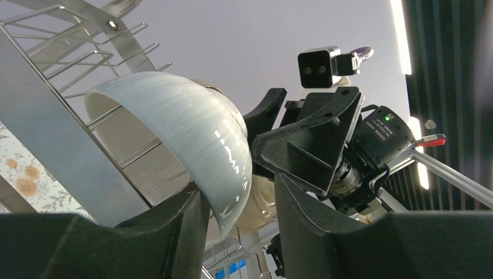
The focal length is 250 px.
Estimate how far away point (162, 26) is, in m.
0.568
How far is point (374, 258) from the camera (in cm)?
3.8
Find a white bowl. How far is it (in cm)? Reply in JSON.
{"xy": [178, 111], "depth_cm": 11.4}
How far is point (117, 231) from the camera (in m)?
0.042
